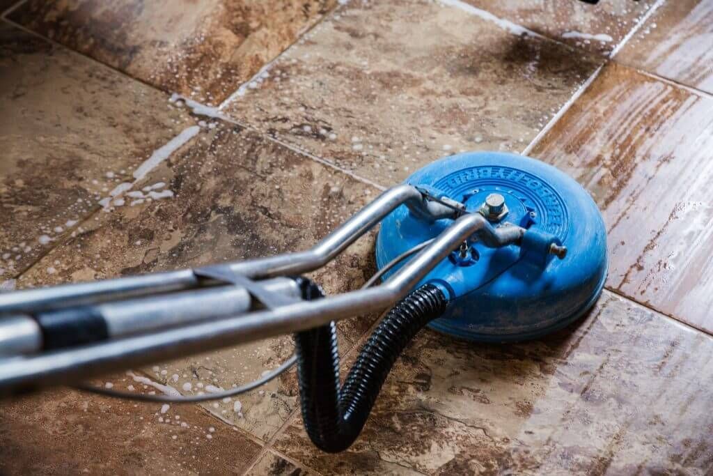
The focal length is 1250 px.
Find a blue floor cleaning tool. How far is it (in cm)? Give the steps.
Pixel: (507, 270)
Edges: (400, 208), (601, 289)
Apparent span = √((601 - 400)² + (289 - 208)²) = 217 px
Actual span ≈ 30.1 cm
Distance = focal length · actual span / apparent span = 1250 · 30.1 / 217 = 173.4 cm
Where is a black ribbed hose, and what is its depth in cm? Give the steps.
Pixel: (365, 373)
Edges: (304, 426), (432, 286)
Apparent span = √((432 - 304)² + (426 - 286)²) = 190 px
Actual span ≈ 24.0 cm
Distance = focal length · actual span / apparent span = 1250 · 24.0 / 190 = 157.9 cm
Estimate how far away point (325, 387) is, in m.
1.468
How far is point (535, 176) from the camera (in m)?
1.806
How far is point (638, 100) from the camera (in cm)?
214.7
